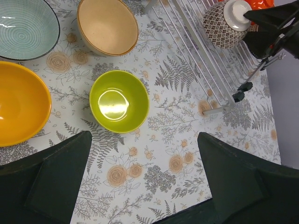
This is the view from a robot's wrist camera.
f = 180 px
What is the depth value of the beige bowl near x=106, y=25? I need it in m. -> 0.366 m
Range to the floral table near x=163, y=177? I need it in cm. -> 40.8 cm
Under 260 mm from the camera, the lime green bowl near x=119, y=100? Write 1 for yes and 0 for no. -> 0
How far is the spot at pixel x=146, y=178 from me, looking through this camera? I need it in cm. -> 38.6 cm
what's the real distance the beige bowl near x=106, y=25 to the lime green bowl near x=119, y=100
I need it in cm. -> 15.2 cm
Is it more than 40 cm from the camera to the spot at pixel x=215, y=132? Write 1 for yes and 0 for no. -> 1
